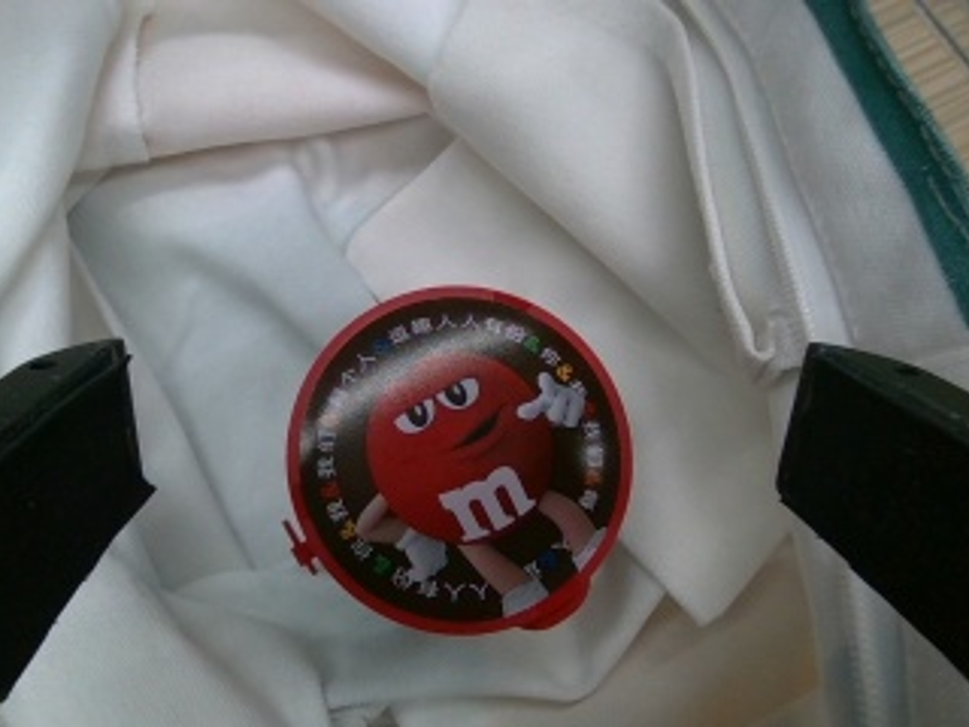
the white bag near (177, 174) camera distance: 20.8 cm.
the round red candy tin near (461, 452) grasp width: 6.3 cm.
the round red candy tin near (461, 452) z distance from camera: 11.8 cm.
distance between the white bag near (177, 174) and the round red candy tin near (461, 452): 14.4 cm.
